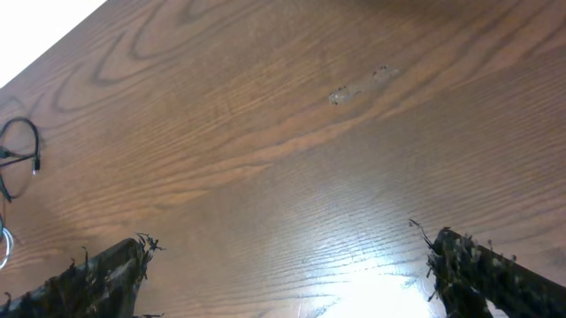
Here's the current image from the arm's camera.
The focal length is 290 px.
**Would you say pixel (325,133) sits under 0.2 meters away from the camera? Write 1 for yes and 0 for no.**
0

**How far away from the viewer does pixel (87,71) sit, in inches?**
About 18.9 inches.

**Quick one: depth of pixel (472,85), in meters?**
Around 0.292 meters.

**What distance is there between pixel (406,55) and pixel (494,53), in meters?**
About 0.082 meters apart.

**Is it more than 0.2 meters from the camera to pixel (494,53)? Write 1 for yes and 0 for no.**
1

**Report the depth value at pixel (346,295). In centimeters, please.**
Somewhere near 34.8 centimeters.

